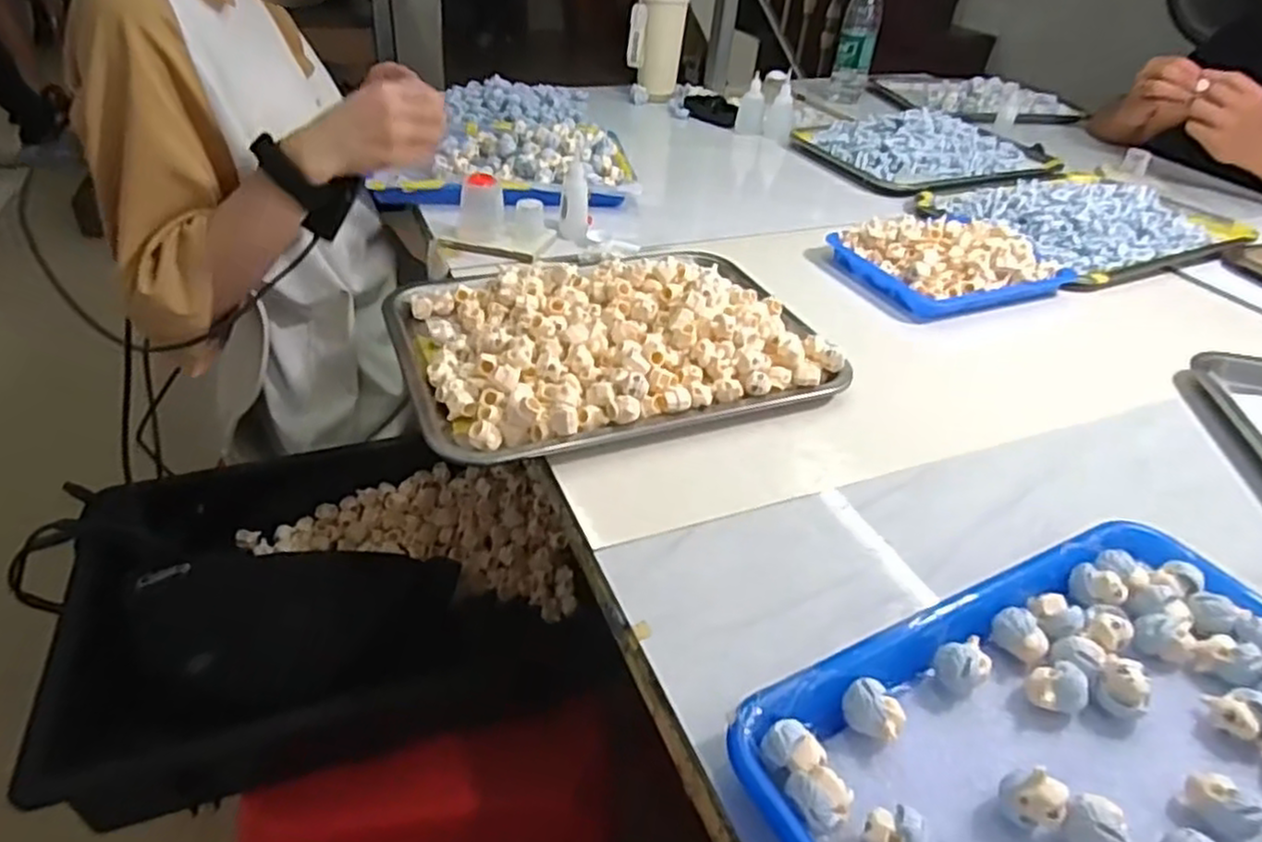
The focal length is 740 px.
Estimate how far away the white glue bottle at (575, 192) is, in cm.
79.9
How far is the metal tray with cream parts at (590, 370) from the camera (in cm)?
62.4
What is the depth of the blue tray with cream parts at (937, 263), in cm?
78.9
